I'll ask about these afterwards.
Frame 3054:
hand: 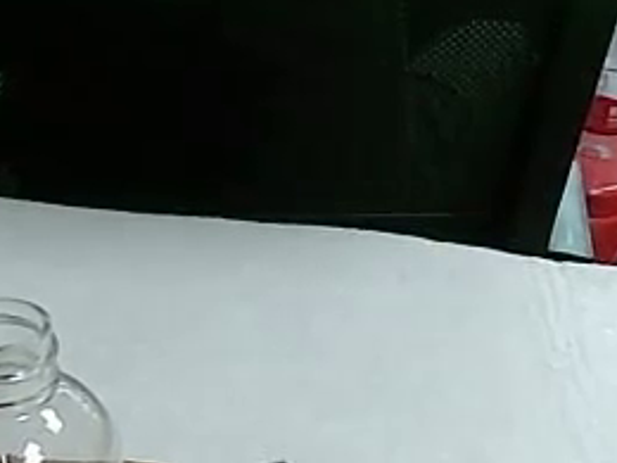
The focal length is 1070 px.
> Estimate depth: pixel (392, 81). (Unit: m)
The range from the camera to pixel (392, 81) is 0.590 metres.
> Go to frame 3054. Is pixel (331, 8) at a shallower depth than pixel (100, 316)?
nope
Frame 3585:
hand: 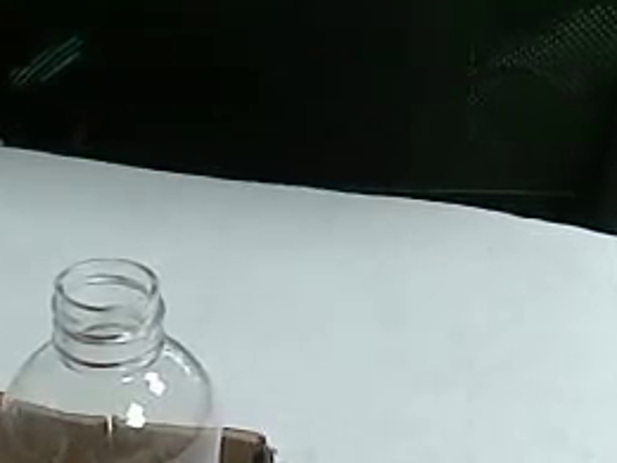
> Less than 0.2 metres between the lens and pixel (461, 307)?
nope
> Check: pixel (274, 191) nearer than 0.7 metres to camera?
yep
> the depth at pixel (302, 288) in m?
Seen from the camera, pixel (302, 288) lies at a depth of 0.404 metres.
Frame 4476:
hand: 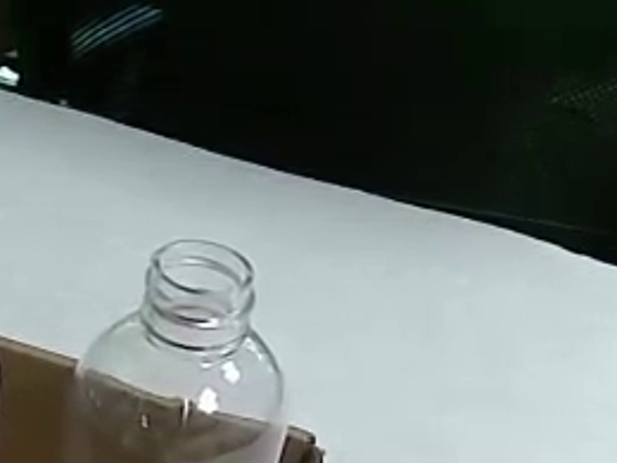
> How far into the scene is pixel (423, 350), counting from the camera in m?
Along the camera's viewing axis, pixel (423, 350) is 0.379 metres out.
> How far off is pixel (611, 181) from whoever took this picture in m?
Pixel (611, 181) appears at a camera distance of 0.619 metres.
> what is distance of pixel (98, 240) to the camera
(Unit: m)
By my estimate, pixel (98, 240) is 0.402 metres from the camera.
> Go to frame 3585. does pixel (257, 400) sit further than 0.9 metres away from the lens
nope
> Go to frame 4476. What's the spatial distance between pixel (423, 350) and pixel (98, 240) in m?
The segment joining pixel (423, 350) and pixel (98, 240) has a length of 0.127 metres.
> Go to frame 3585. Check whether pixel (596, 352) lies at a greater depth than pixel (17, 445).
yep
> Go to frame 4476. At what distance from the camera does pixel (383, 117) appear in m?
Looking through the camera, pixel (383, 117) is about 0.616 metres away.
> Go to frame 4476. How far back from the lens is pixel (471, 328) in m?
From the lens, pixel (471, 328) is about 0.397 metres away.
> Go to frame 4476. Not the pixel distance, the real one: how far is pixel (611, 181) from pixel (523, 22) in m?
The distance separating pixel (611, 181) and pixel (523, 22) is roughly 0.120 metres.
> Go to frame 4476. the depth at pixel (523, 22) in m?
The depth of pixel (523, 22) is 0.556 metres.
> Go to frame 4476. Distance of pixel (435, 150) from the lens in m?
Seen from the camera, pixel (435, 150) lies at a depth of 0.624 metres.
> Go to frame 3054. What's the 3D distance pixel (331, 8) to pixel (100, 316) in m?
The vector from pixel (331, 8) to pixel (100, 316) has a length of 0.230 metres.
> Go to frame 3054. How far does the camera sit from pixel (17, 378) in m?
From the lens, pixel (17, 378) is about 0.185 metres away.
